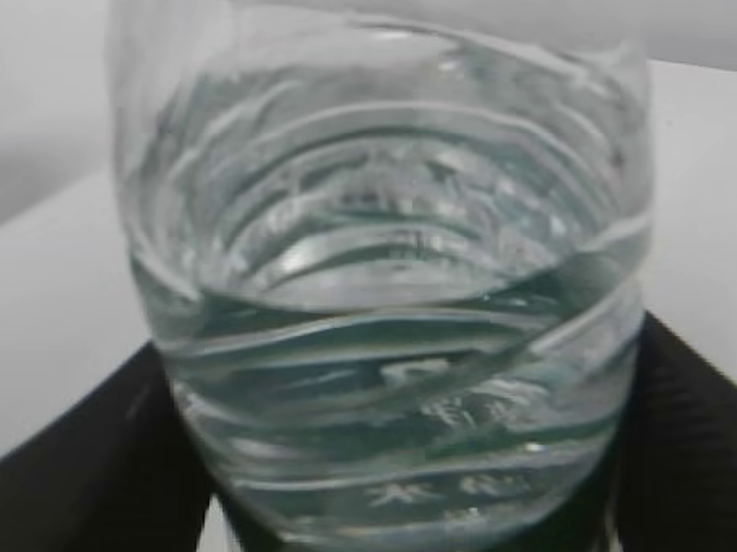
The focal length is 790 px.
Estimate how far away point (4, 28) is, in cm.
47.1
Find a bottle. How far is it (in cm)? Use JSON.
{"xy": [382, 69], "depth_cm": 35.3}
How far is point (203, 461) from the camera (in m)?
0.107
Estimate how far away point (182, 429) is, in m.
0.099
